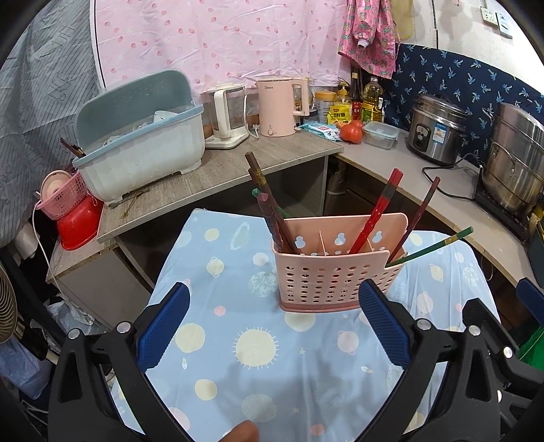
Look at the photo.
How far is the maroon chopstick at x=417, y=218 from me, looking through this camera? About 244 mm
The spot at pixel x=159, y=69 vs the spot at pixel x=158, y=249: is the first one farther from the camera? No
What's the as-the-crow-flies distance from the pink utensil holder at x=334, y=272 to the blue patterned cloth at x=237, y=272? About 200 mm
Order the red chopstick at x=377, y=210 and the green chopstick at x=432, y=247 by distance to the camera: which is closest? The green chopstick
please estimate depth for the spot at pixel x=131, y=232 About 583 mm
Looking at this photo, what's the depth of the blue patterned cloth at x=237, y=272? About 377 mm
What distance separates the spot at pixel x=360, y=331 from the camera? About 271 mm
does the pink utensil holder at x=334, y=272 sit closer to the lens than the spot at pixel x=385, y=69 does Yes
